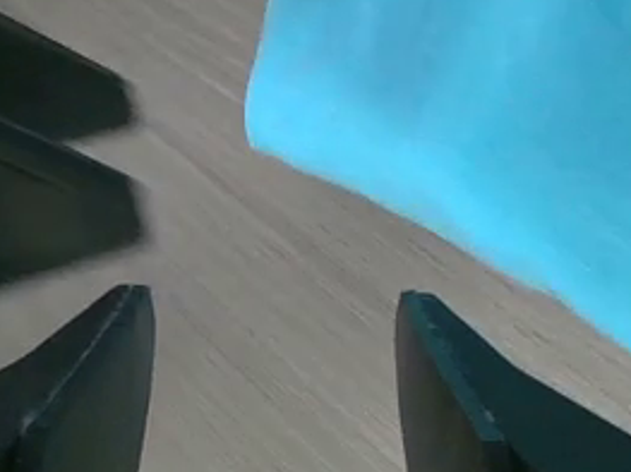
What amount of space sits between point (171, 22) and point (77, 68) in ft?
0.494

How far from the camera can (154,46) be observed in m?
0.350

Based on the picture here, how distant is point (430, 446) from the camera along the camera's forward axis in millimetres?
109

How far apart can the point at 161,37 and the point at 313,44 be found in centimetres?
10.4

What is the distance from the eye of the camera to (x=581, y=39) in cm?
21.3

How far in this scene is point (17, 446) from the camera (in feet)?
0.269

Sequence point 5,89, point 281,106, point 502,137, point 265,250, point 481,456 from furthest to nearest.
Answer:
1. point 265,250
2. point 281,106
3. point 502,137
4. point 5,89
5. point 481,456

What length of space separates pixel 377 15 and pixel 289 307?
0.123 meters

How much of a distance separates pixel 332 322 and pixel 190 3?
123 millimetres

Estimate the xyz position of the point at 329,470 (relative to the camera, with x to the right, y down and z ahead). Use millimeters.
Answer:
(5, 84, 340)

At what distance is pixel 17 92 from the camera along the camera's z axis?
195 mm

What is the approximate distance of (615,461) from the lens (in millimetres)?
80

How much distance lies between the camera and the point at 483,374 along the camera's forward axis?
0.344 feet

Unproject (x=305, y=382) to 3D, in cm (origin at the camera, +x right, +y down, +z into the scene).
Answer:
(-0.4, 5.2, 33.8)

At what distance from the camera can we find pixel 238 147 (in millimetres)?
333

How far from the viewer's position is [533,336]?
26.7 cm

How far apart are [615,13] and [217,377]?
0.222 meters

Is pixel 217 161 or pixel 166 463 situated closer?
pixel 217 161

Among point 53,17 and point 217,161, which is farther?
point 53,17

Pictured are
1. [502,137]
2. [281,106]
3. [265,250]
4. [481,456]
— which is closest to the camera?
[481,456]

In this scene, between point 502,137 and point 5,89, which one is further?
point 502,137

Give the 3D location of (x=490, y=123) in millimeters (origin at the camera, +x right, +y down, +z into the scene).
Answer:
(42, -28, 229)

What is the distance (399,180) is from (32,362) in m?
0.157
